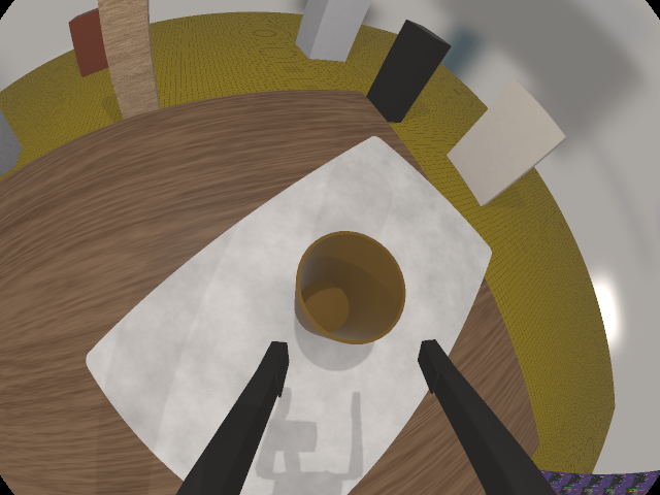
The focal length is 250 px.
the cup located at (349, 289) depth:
270 mm.
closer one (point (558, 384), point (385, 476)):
Point (385, 476).
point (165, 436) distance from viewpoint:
160 mm.
